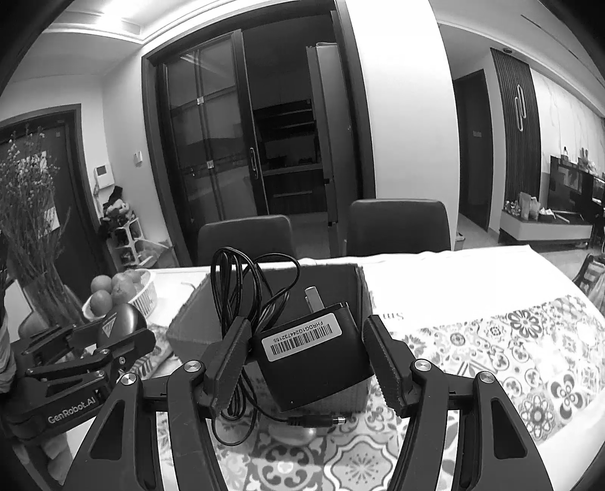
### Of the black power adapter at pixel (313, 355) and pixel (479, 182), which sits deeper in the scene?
pixel (479, 182)

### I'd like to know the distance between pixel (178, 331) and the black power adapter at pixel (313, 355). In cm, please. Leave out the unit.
22.4

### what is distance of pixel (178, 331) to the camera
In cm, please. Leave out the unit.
24.7

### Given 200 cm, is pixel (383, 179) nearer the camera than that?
Yes.

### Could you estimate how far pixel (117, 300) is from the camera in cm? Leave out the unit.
42.0

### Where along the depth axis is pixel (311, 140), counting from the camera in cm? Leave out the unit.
301.2

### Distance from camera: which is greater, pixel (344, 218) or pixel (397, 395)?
pixel (344, 218)

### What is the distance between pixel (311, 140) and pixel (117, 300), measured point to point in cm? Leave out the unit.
319.9

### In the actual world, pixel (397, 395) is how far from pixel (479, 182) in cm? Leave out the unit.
345.6

